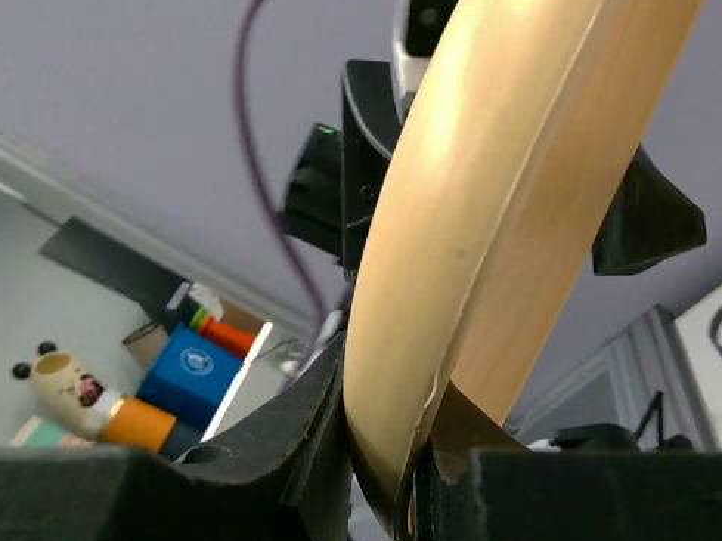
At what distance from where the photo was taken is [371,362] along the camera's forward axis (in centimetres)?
8.8

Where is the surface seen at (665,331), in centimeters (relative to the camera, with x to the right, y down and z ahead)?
(36.6, 7.4, 67.0)

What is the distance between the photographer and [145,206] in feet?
2.564

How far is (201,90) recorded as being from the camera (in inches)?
26.42

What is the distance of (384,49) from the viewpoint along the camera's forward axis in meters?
0.604

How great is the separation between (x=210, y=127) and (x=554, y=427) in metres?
0.586

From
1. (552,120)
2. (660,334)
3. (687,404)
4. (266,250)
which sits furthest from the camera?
(266,250)

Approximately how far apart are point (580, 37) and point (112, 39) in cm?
70.7

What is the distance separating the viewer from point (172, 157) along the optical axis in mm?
730

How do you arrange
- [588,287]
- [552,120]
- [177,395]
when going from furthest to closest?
[177,395] > [588,287] > [552,120]

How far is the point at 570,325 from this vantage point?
75.7 centimetres

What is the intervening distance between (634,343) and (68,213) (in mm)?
762

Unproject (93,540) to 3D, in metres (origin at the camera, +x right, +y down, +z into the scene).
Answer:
(-0.014, 0.014, 0.032)

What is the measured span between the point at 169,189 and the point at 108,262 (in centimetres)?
20.6

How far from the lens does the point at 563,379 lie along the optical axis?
81.2 centimetres

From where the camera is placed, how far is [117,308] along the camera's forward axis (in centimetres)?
328.5

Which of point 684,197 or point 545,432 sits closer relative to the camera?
point 684,197

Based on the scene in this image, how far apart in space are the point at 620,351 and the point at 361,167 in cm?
54.5

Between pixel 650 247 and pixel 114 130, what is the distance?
668mm

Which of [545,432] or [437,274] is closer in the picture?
[437,274]

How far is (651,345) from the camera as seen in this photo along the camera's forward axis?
2.223 ft

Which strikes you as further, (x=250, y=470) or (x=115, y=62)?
(x=115, y=62)

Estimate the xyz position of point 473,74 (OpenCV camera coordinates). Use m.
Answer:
(0.013, -0.022, 0.066)
